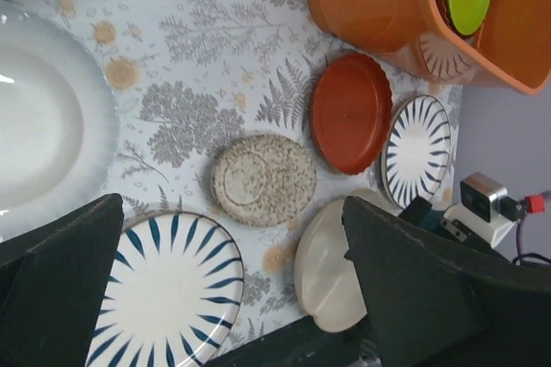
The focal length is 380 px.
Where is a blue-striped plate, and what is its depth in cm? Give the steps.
Location: (417, 148)
Opposite edges: (399, 204), (436, 99)
Span in the image = √((436 − 399)² + (204 − 99)²) = 111 px
True span ≈ 19.8 cm
Distance = focal length × true span / span in the image = 380 × 19.8 / 111 = 67.8 cm
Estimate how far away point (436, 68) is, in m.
0.512
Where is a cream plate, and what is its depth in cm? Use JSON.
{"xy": [28, 124], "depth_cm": 30.6}
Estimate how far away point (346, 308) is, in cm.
56.5
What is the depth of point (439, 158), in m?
0.707
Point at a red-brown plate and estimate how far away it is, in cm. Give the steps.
Location: (351, 100)
Opposite edges: (351, 54), (351, 174)
Span in the image = 174 − 54 = 120 px
True span ≈ 17.1 cm
Distance = focal length × true span / span in the image = 380 × 17.1 / 120 = 54.2 cm
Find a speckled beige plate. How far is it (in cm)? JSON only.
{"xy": [263, 182], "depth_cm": 47.0}
